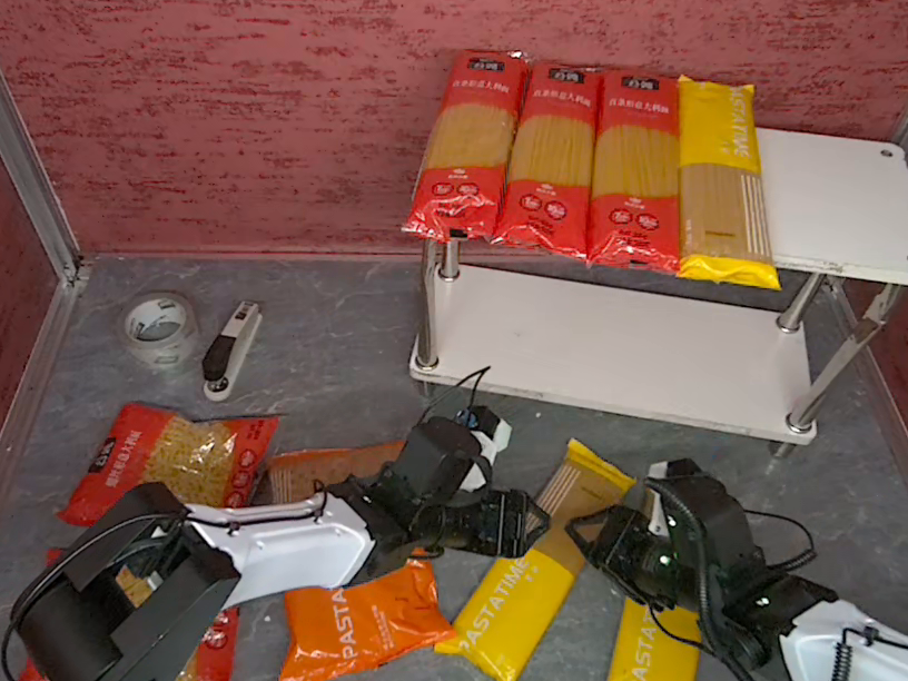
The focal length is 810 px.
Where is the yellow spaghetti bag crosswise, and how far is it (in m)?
(722, 218), 0.757 m
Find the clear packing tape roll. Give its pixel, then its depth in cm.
(163, 326), 114.6 cm
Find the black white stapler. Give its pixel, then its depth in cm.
(226, 354), 107.7 cm
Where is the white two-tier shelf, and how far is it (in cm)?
(535, 327), 107.2 cm
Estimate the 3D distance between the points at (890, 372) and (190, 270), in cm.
103.5
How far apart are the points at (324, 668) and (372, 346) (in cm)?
44.8
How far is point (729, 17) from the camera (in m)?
0.96
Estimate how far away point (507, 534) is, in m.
0.80
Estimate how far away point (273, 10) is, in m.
0.94
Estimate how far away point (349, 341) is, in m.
1.14
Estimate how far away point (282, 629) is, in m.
0.87
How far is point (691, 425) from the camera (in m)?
1.00
